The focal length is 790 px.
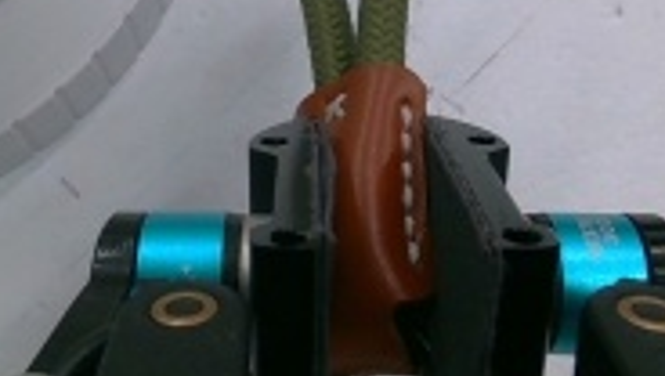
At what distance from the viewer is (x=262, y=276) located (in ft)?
0.25

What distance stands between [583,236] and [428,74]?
0.301 ft

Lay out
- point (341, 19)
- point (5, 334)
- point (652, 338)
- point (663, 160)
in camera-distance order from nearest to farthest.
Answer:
point (652, 338) < point (341, 19) < point (5, 334) < point (663, 160)

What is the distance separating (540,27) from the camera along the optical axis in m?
0.17

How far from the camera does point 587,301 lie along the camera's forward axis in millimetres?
74

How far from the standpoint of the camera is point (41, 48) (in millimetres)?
150

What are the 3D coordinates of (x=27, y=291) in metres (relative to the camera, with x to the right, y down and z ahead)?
(-0.059, 0.020, 0.149)

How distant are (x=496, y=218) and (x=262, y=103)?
3.64 inches

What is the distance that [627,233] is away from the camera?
84mm

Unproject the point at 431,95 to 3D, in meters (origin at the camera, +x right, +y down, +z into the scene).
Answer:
(0.021, -0.020, 0.168)

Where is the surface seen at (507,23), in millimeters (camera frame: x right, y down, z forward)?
(39, -37, 174)

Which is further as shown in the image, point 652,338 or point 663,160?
point 663,160

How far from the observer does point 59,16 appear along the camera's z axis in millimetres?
152

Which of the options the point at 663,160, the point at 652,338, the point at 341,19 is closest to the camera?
the point at 652,338

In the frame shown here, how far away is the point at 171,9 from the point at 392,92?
94 mm

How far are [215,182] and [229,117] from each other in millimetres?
14

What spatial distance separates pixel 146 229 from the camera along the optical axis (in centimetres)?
8.6

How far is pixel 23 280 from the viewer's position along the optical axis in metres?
0.15

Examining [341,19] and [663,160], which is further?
[663,160]

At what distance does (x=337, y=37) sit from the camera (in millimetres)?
94

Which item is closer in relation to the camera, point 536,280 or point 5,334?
point 536,280

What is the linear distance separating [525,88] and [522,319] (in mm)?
102

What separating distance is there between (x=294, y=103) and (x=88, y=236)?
5.0 centimetres
